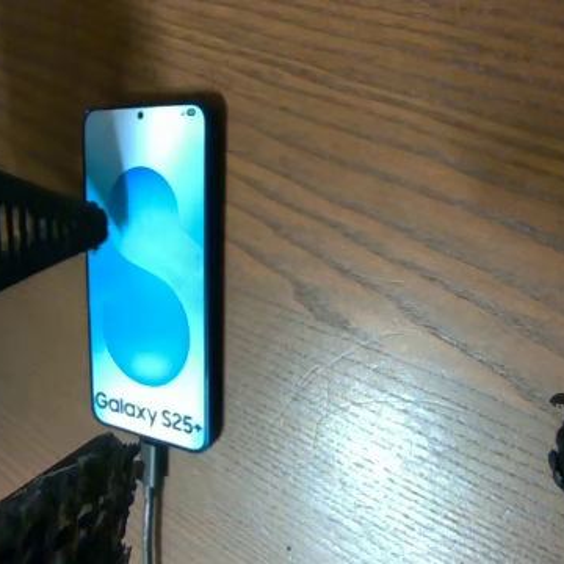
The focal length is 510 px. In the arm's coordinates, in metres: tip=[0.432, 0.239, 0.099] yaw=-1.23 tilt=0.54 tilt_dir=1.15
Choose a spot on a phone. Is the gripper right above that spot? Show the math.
Phone: pixel (152, 143)
Going straight down, the gripper lands at: (437, 355)
Error right in the image ≈ -0.123 m
Error up in the image ≈ 0.086 m
Image right, in the arm's axes = (cos(yaw), sin(yaw)) = (cos(-1.23), sin(-1.23)) = (0.334, -0.942)
Image up, in the arm's axes = (-sin(yaw), cos(yaw)) = (0.942, 0.334)
Move = error right × image right + error up × image up = -0.123 × (0.334, -0.942) + 0.086 × (0.942, 0.334) = (0.040, 0.145) m
Target = tip + move = (0.432, 0.239) + (0.040, 0.145) = (0.472, 0.384) m
Length of the move = √(0.040² + 0.145²) = 0.150 m
Lined up (within 0.02 m)? 0.150 ≥ 0.02, so no
